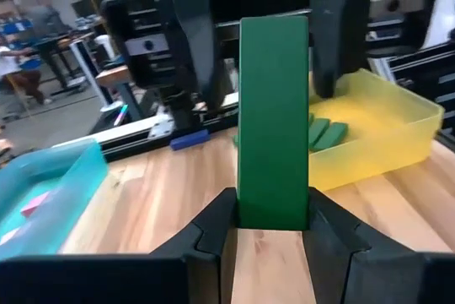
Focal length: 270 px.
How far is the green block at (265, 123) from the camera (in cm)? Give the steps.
Physical size ≈ 2.4 cm
Opposite edges: (238, 123), (308, 123)
Size in the image = 308 − 238 = 70 px
Depth = focal length × physical size / size in the image = 270 × 2.4 / 70 = 9.3 cm
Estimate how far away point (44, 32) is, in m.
4.48
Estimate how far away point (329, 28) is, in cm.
11.7
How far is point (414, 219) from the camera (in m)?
0.28
